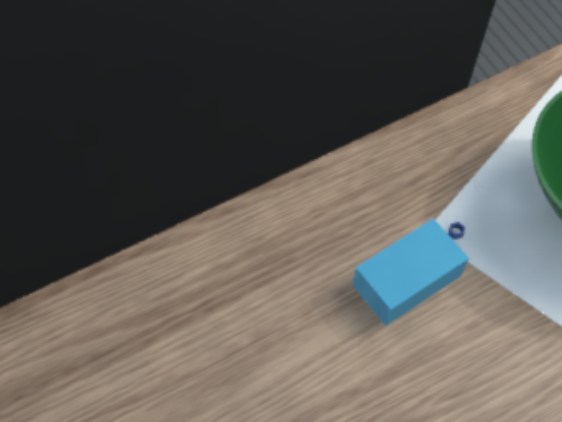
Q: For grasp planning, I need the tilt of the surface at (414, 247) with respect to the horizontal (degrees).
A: 0
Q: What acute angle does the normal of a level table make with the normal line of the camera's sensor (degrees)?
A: 31
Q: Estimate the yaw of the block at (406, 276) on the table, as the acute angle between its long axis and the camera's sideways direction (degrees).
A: 35
